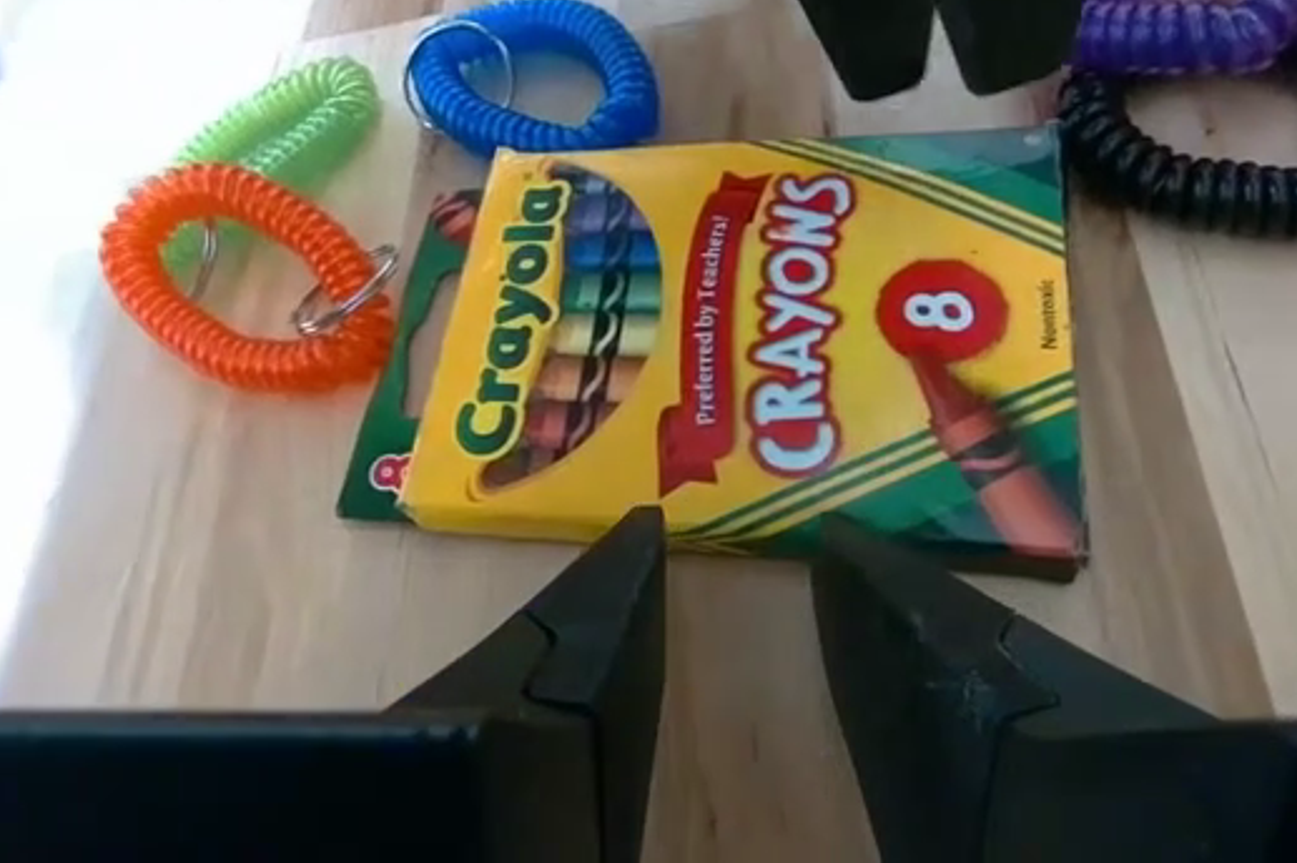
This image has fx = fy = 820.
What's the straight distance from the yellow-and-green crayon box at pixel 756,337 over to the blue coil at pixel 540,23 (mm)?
98 mm
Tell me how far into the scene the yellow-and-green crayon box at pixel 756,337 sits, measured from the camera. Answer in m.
0.124 m
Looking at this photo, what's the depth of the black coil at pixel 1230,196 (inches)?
4.8 in
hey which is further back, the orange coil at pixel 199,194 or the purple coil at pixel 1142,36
the orange coil
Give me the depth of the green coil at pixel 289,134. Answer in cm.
18.2 cm
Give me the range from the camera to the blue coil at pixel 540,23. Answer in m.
0.175 m
